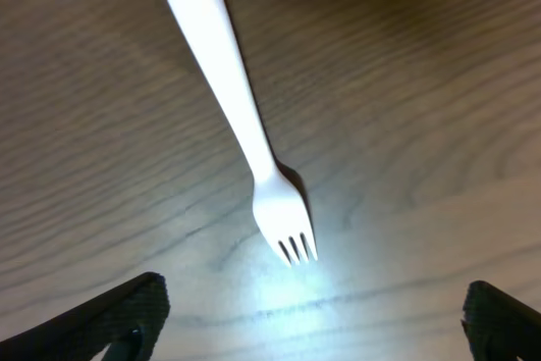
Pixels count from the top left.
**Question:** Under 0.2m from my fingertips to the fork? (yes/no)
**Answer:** Yes

